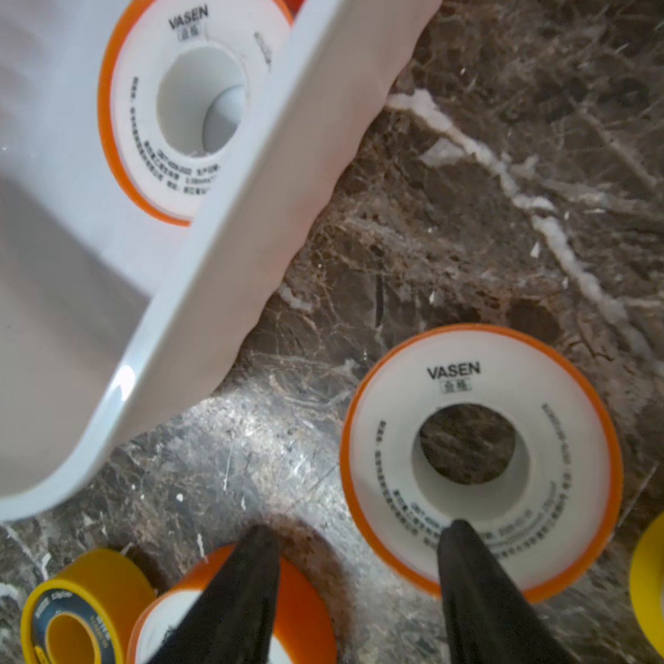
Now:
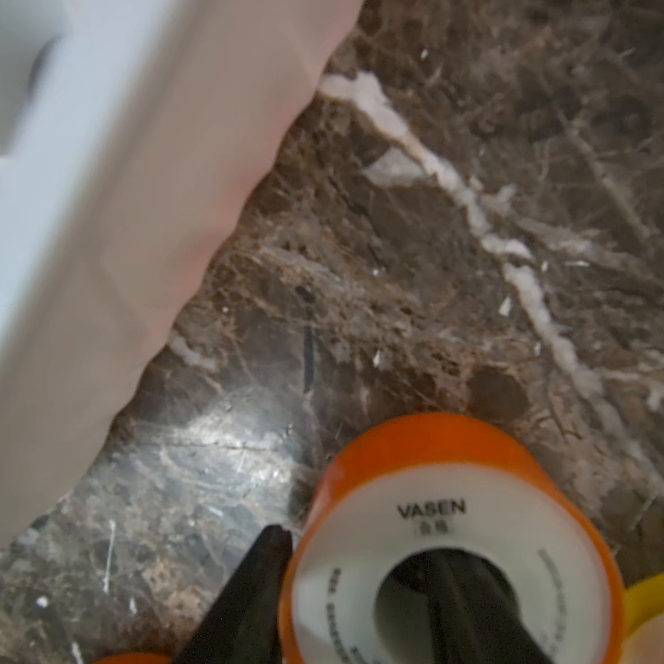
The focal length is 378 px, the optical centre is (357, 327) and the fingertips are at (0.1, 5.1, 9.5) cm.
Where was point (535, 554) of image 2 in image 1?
[539, 408]
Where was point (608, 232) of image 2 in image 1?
[619, 183]
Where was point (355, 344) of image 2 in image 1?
[414, 286]
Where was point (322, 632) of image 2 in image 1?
[372, 476]
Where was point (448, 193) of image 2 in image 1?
[484, 166]
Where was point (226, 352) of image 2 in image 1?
[319, 297]
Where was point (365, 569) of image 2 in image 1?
[404, 422]
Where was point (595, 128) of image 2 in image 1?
[600, 106]
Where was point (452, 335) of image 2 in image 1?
[492, 276]
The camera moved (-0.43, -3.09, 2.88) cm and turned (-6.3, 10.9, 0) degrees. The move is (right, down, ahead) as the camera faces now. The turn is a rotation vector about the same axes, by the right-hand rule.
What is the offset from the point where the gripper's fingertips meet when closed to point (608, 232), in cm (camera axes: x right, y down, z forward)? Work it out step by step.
In image 1: (619, 183)
Lens distortion: small, but non-square pixels can throw off triangulation
Depth by eye: about 8.9 cm
Right of the camera = (x - centre x) * depth / focal length = (608 - 357) * 8.9 / 378 = 5.9 cm
Down from the camera = (y - centre y) * depth / focal length = (232 - 327) * 8.9 / 378 = -2.2 cm
From the fingertips = (right, down, depth) - fingertips = (5.9, -2.2, 8.9) - (0.1, 5.1, 9.5) = (5.8, -7.3, -0.6) cm
Between the fingers? no
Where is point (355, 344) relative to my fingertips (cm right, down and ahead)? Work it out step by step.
In image 1: (414, 286)
Lens distortion: small
Without the rotation = (414, 286) rotated by (6.3, -10.9, 0) degrees = (342, 244)
Disparity in y = 244 - 344 = -100 px
Pixels from centre = 244 - 327 = -83 px
Depth = (focal length * move down - pixels from centre * move ahead) / disparity = (378 * (-3.09) - (-83) * 2.88) / (-100) = (-1168.02 - (-239.04)) / (-100) = -928.98 / (-100) = 9.3 cm
Right of the camera = (x - centre x) * depth / focal length = (355 - 357) * 9.3 / 378 = 0.0 cm
Down from the camera = (y - centre y) * depth / focal length = (344 - 327) * 9.3 / 378 = 0.4 cm
From the fingertips = (right, down, depth) - fingertips = (0.0, 0.4, 9.3) - (0.1, 5.1, 9.5) = (-0.1, -4.7, -0.2) cm
Between the fingers? no
